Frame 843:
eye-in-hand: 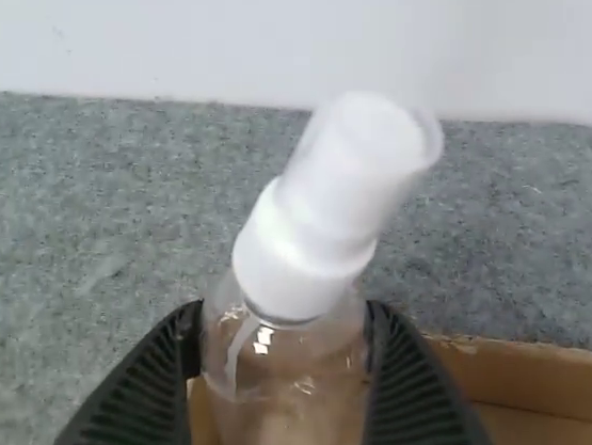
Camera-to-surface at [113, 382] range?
9.4 centimetres

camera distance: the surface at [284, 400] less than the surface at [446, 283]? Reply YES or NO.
YES

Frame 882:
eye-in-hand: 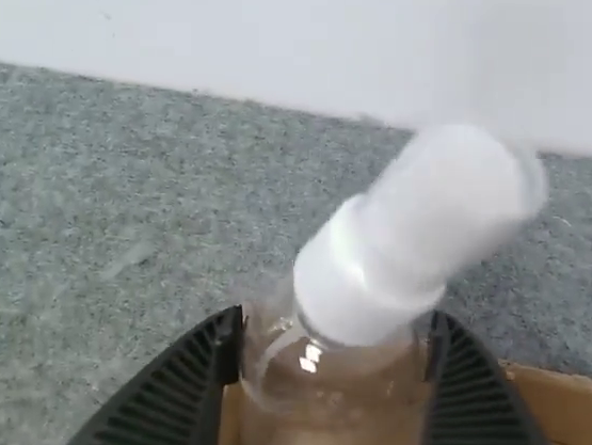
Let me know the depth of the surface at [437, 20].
23.2 centimetres

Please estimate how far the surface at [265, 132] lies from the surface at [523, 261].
15.3 centimetres

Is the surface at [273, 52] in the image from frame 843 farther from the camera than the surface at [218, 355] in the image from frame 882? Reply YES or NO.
YES

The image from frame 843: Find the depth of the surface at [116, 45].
26.5 centimetres

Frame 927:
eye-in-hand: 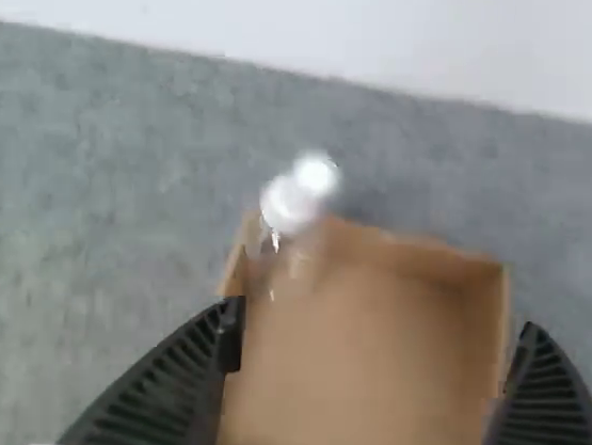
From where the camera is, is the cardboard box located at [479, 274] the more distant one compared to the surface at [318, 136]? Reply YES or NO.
NO

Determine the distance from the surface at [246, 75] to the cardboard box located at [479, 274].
30.6 centimetres

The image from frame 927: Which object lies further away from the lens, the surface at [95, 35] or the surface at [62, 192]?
the surface at [95, 35]

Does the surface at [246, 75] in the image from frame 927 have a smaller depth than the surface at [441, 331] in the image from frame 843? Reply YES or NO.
NO

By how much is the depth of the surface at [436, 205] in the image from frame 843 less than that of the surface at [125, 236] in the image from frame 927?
16.9 centimetres

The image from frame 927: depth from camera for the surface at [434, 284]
40.9 centimetres

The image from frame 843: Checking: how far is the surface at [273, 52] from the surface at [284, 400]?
19.3 centimetres

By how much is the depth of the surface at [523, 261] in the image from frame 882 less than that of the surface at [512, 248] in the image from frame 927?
21.2 centimetres

